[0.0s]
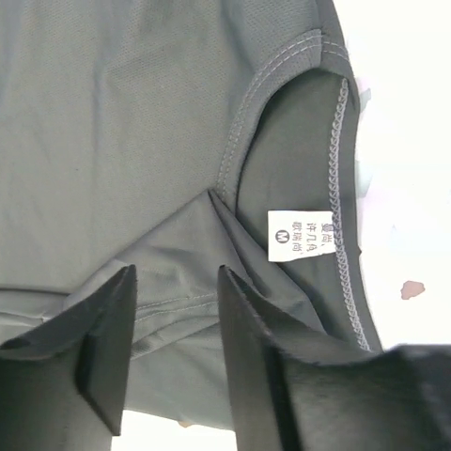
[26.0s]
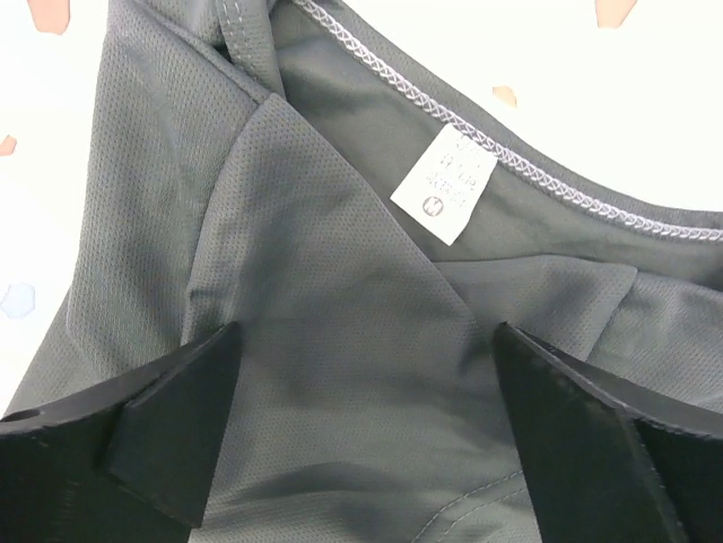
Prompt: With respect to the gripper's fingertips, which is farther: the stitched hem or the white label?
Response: The stitched hem

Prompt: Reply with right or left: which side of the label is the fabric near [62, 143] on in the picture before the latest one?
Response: Left

